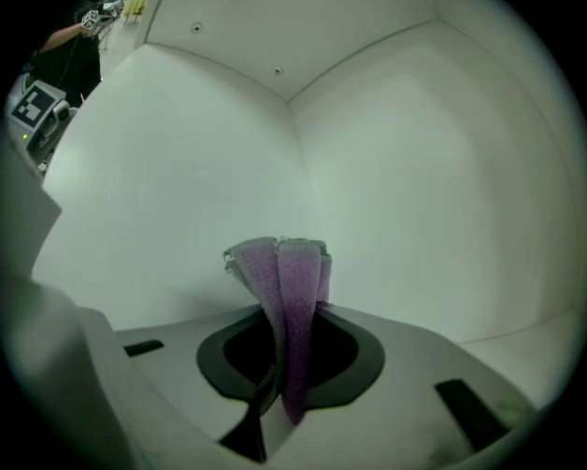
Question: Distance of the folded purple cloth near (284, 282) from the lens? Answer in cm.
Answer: 8.2 cm.

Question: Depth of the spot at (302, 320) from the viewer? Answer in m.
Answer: 0.086 m.

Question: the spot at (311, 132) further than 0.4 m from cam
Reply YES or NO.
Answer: NO.

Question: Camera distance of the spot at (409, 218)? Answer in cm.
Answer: 11.5 cm.

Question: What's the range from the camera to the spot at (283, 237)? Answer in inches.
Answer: 5.6 in.

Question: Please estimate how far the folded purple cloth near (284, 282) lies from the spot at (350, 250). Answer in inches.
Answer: 4.2 in.

